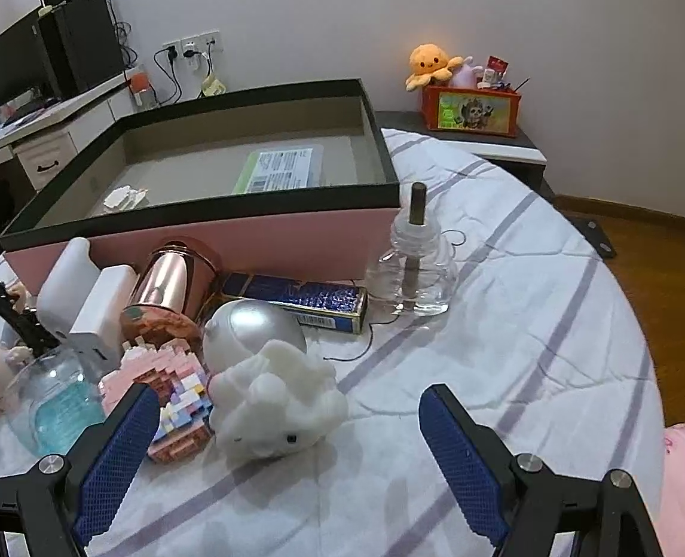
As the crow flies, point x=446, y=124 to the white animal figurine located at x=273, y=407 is 48.3 in.
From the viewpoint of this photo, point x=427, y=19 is 41.8 in away.
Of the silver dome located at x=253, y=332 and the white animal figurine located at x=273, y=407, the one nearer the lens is the white animal figurine.
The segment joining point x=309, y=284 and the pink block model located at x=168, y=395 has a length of 3.6 in.
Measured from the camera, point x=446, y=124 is 44.7 in away.
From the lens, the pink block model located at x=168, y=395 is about 5.6 in away.
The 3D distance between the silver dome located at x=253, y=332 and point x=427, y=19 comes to 53.9 in.
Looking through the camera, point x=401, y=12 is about 41.5 in away.
